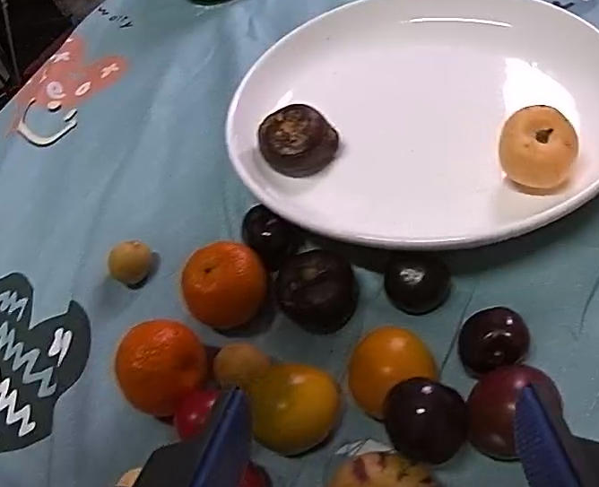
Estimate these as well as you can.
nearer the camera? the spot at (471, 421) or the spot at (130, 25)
spot at (471, 421)
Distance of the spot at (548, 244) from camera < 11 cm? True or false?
False.
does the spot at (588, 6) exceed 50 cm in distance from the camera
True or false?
False.
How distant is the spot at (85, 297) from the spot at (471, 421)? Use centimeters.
23.9
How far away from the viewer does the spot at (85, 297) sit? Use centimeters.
32.4
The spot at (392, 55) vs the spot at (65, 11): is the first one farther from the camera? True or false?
False.
